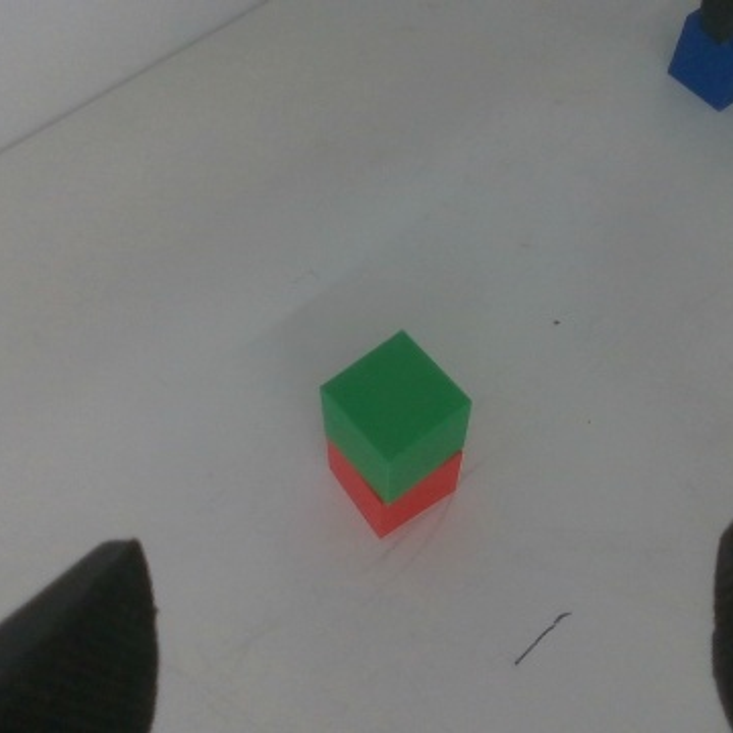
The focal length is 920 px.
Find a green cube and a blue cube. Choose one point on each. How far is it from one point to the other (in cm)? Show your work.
Green cube: at (396, 408), depth ≈ 41.4 cm
Blue cube: at (721, 70), depth ≈ 63.6 cm
Difference in the image plane ≈ 31.3 cm
Depth difference = 63.6 - 41.4 = 22.2 cm
Distance = sqrt(difference in the image plane^2 + depth difference^2) = sqrt(31.3^2 + 22.2^2) = 38.4 cm
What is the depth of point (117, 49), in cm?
63.1
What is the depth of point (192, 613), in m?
0.477
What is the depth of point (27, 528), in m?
0.501
